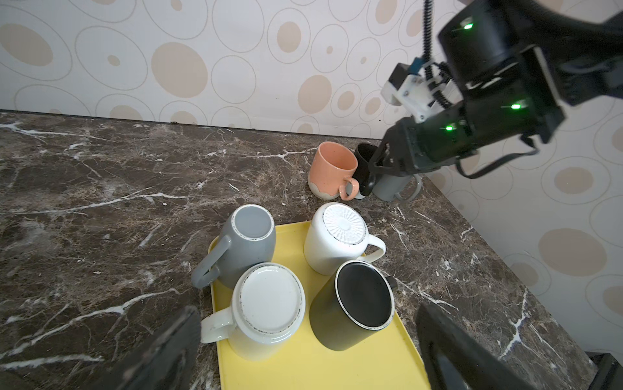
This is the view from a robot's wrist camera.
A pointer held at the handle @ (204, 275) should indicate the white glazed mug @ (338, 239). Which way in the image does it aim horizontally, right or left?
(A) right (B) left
A
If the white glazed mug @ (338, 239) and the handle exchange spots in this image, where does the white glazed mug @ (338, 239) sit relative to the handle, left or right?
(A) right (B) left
B
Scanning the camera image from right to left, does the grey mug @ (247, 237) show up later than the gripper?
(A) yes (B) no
A
